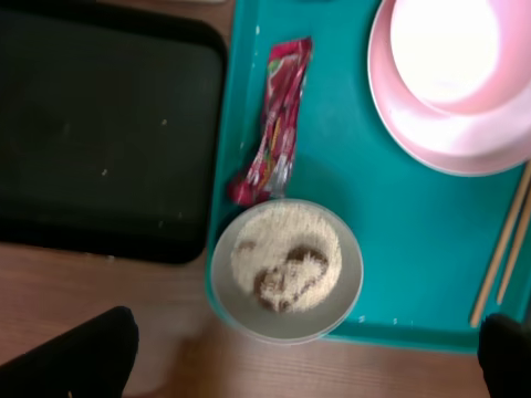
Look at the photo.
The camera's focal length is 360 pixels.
**Question:** Is the bowl at pixel column 290, row 327 further left than the gripper is?
**Answer:** Yes

**Question:** The teal tray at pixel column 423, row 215 is on the left or the right of the end effector?
**Answer:** Right

**Question:** vertical offset, wrist-cam image, gripper line to the bowl at pixel column 290, row 327
In centimeters, please.
**Answer:** 16.0cm down

**Question:** If we only count the gripper's forward direction, how far is the bowl at pixel column 290, row 327 from the fingertips? In centimeters, please.
**Answer:** ~15.6cm

